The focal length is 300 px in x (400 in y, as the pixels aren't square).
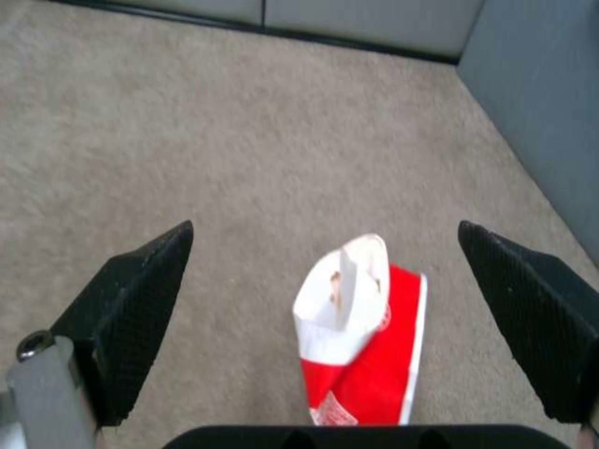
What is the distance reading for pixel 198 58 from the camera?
40.5 cm

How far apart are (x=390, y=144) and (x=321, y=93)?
4.28 inches

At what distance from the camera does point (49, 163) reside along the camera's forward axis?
0.264 metres

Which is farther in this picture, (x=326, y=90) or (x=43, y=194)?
(x=326, y=90)

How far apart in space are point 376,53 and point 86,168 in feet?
1.483

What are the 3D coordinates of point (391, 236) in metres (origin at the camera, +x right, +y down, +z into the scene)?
(0.088, 0.007, 0.291)

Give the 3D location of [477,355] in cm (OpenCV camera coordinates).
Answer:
(13.9, 7.6, 23.7)

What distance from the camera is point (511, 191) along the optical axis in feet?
1.217

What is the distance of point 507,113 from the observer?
0.425m

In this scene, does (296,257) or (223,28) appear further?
(223,28)

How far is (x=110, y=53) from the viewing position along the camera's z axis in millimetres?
373

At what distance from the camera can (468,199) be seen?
1.134 feet

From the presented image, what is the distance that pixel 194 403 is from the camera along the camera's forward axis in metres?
0.184

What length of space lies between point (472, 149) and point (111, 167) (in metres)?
0.427

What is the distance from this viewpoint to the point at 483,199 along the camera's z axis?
0.351 meters

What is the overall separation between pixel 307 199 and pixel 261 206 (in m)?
0.046

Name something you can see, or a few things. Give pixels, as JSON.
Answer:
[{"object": "red-and-white packet", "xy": [359, 339]}]
